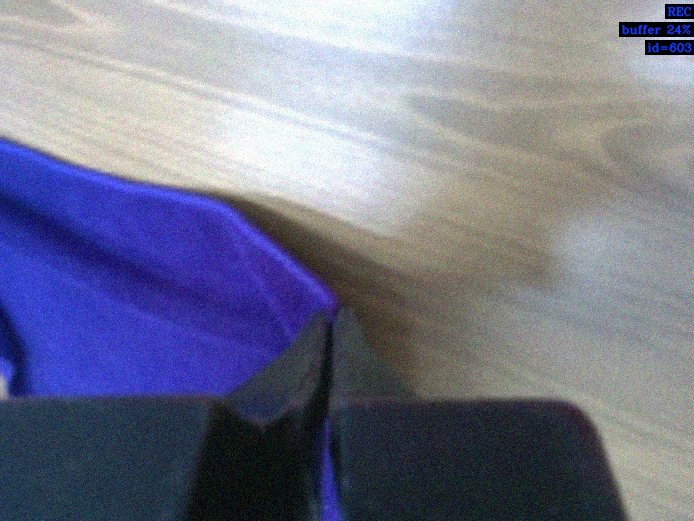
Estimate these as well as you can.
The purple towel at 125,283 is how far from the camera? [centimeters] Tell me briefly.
Roughly 24.6 cm.
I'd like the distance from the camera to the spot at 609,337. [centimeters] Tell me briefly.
14.7 cm from the camera.
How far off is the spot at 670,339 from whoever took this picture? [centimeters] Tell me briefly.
Estimated at 13.8 cm.
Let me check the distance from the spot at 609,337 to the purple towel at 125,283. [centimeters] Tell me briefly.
23.5 cm
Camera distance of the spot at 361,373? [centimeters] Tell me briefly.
The spot at 361,373 sits about 9.0 cm away.
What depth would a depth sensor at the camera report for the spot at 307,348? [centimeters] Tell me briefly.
Approximately 10.5 cm.
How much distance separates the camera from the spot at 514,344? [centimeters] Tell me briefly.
The camera is 16.3 cm from the spot at 514,344.
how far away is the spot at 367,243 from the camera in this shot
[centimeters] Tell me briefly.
I'd estimate 17.1 cm.
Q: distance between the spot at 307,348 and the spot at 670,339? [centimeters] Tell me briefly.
Roughly 11.8 cm in a straight line.
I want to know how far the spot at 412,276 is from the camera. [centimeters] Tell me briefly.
16.9 cm from the camera.
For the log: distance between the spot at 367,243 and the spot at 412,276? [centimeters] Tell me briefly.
Best guess: 2.2 cm.
